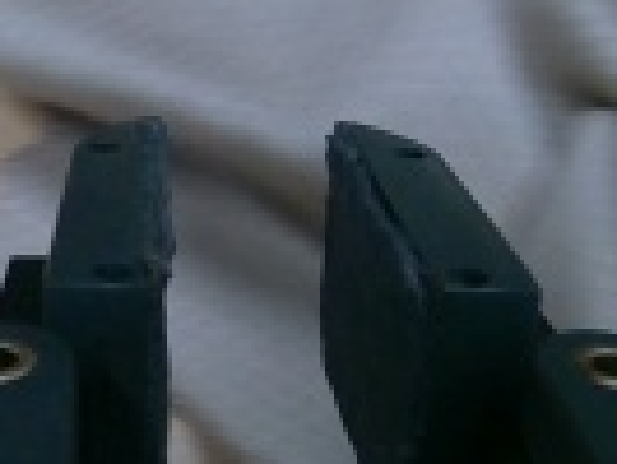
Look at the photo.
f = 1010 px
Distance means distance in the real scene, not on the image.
Judging from the image, how far is the point at (243, 443) from the point at (16, 34)?
=> 7.0 cm
I'm wondering how far the point at (494, 387) is from the point at (577, 34).
=> 7.3 cm
how much behind the point at (155, 262) is the point at (16, 34)
=> 7.2 cm
Can you measure the point at (155, 262) to the point at (475, 53)?
=> 7.5 cm
What margin of depth does the point at (475, 53) have over the point at (470, 220)?
=> 5.3 cm
Say the depth of the point at (494, 387).
=> 7.9 cm
